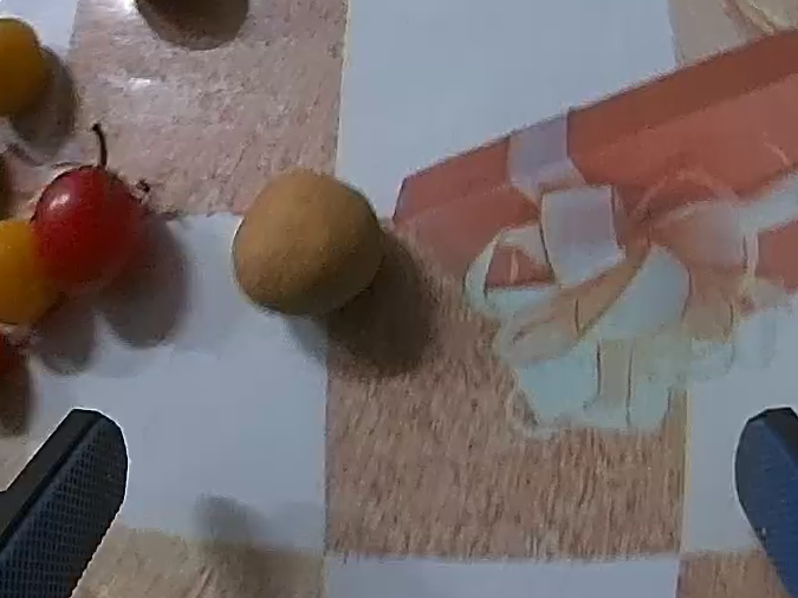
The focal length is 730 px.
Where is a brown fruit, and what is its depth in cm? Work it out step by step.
Pixel: (307, 240)
Edges: (276, 312), (342, 181)
Size in the image = √((342 − 276)² + (312 − 181)²) = 147 px
Physical size ≈ 2.4 cm
Distance = focal length × physical size / size in the image = 730 × 2.4 / 147 = 11.9 cm
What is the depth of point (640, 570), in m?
0.118
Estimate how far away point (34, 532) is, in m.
0.077
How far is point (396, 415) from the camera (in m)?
0.128
